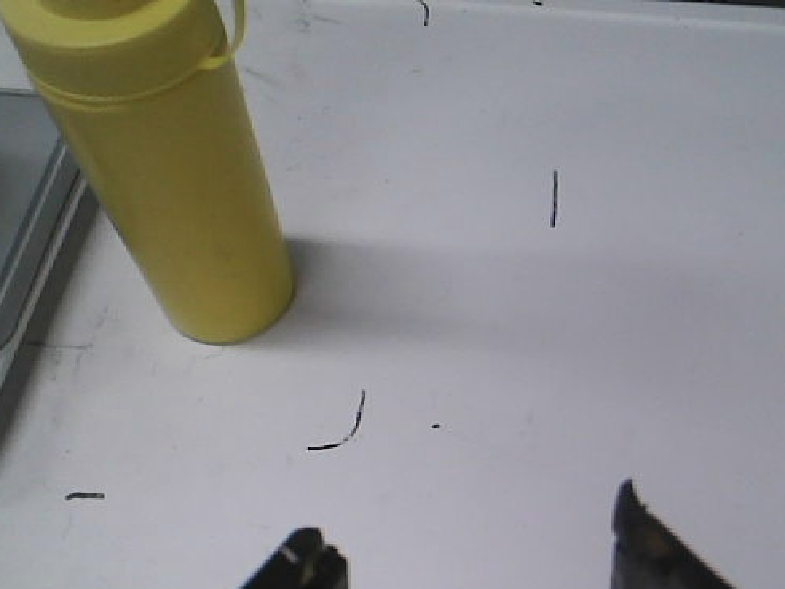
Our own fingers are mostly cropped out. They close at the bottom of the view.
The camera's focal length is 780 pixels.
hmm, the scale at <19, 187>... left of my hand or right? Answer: Left
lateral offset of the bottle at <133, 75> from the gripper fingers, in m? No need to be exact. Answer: Left by 0.10 metres
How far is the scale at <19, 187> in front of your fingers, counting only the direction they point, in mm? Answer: 265 millimetres
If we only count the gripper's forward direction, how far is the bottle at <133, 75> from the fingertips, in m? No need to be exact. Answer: 0.15 metres
